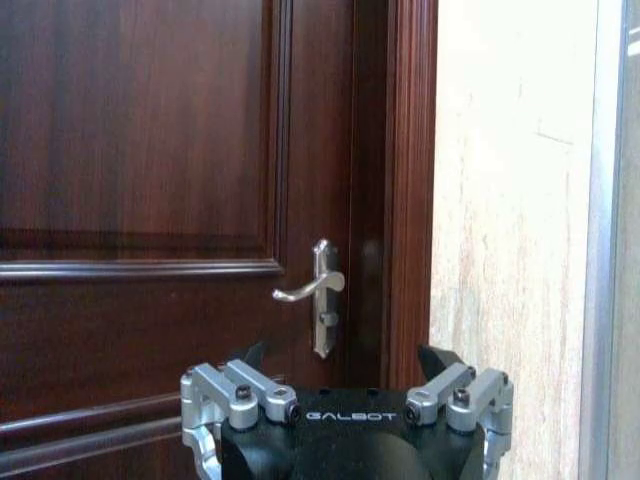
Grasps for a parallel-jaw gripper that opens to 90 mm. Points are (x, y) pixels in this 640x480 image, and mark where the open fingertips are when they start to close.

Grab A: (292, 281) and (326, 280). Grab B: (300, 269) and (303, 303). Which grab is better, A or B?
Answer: B

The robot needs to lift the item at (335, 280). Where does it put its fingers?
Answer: [[302, 270], [304, 300]]

